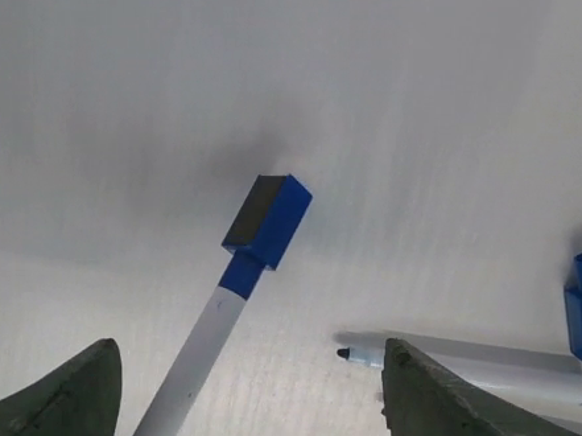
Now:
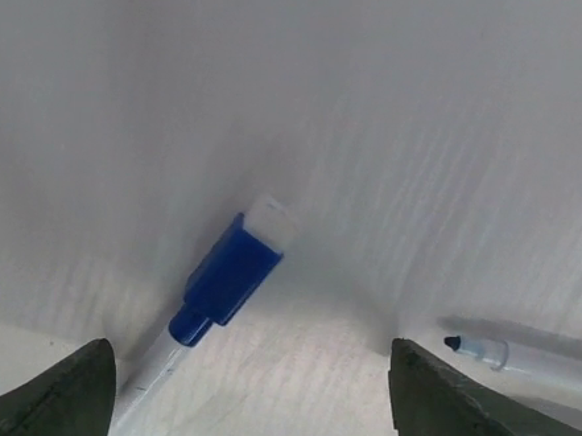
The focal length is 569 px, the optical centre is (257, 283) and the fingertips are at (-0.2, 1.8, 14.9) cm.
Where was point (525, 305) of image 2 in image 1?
[407, 314]
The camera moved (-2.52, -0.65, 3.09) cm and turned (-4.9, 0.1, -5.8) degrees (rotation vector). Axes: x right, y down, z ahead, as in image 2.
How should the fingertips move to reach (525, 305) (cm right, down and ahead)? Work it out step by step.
Match in image 1: (407, 314)
Lens distortion: small
Corrected for the turn = (407, 314) rotated by (4.9, -0.1, 5.8) degrees = (404, 280)
Parallax in x = 404 - 525 = -121 px
Pixels from centre = 404 - 257 = 147 px
Depth = (focal length * move right - pixels from centre * move ahead) / parallax = (569 * (-2.52) - 147 * 3.09) / (-121) = (-1433.88 - 454.23) / (-121) = -1888.11 / (-121) = 15.6 cm
Right of the camera = (x - centre x) * depth / focal length = (525 - 257) * 15.6 / 569 = 7.3 cm
Down from the camera = (y - centre y) * depth / focal length = (305 - 283) * 15.6 / 569 = 0.6 cm
From the fingertips = (right, down, depth) - fingertips = (7.3, 0.6, 15.6) - (-0.2, 1.8, 14.9) = (7.5, -1.2, 0.7) cm
If I closed now, would that point be between the fingertips? no
